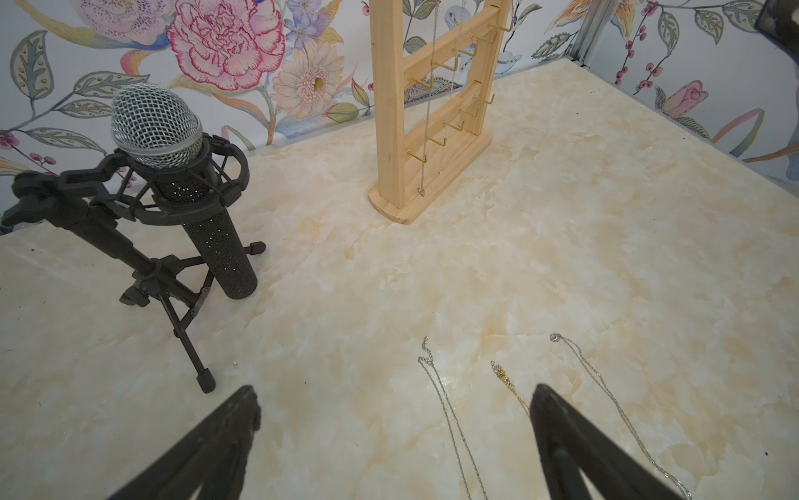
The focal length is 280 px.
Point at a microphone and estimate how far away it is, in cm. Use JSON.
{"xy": [156, 129], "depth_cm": 18.9}
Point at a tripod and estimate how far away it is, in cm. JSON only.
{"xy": [98, 224], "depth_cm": 21.9}
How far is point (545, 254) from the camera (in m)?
0.376
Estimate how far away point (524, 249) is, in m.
0.381
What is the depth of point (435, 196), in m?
0.426
